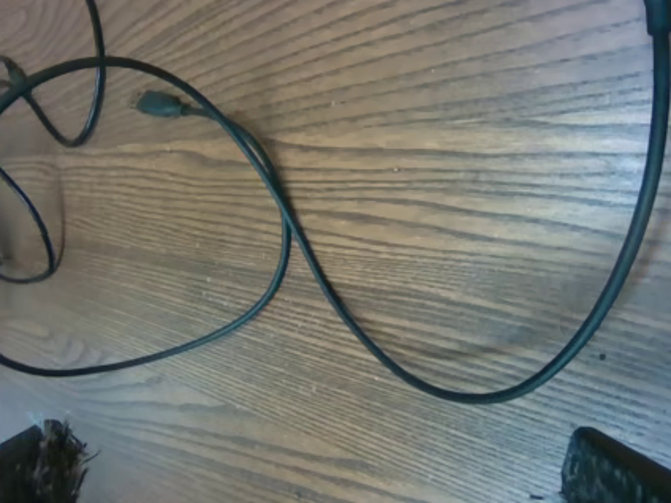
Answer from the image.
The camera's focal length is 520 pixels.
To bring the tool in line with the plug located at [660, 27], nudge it right.
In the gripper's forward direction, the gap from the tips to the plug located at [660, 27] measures 10 cm.
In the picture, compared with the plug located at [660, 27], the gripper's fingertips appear lower.
